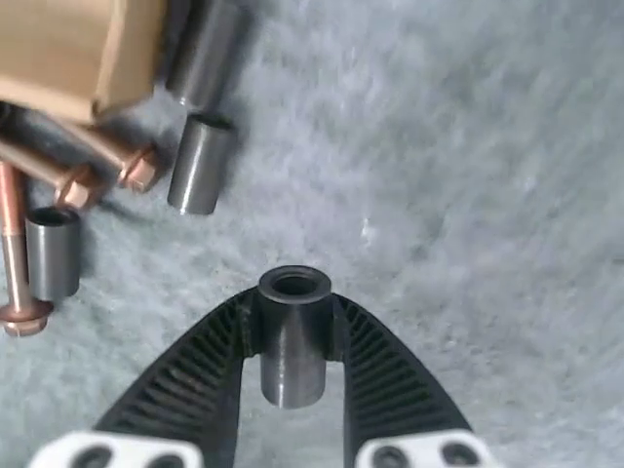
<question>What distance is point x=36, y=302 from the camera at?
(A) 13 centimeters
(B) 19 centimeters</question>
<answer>B</answer>
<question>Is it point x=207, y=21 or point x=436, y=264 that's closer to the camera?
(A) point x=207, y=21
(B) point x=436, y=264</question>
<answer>A</answer>
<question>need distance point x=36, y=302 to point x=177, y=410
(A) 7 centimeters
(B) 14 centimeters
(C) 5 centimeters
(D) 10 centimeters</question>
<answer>B</answer>
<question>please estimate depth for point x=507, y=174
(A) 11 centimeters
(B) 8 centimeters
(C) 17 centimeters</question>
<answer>C</answer>
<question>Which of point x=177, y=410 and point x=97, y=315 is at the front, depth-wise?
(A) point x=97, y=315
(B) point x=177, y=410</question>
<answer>B</answer>
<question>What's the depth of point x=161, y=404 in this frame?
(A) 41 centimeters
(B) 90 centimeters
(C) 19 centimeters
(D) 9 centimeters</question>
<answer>D</answer>
